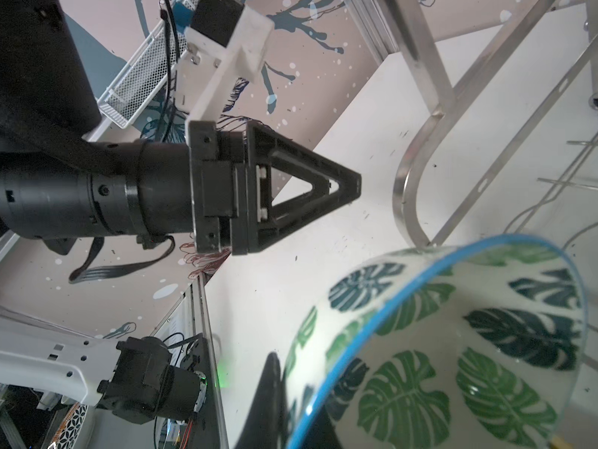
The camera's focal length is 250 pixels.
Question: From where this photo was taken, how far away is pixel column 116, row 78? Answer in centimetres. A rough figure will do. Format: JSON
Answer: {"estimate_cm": 45}

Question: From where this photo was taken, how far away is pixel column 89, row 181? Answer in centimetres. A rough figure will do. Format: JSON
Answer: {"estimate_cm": 13}

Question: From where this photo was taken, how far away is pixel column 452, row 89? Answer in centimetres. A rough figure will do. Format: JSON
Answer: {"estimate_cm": 17}

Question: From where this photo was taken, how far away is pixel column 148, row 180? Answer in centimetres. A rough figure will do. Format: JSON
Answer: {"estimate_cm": 14}

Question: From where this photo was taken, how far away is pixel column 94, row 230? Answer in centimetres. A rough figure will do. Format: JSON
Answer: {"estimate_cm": 14}

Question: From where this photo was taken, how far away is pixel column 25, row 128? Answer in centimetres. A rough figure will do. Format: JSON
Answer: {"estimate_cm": 10}

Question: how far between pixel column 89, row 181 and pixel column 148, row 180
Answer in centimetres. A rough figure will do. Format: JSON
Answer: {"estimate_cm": 3}

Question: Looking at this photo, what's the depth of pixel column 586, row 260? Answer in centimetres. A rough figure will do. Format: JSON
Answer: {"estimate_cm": 21}

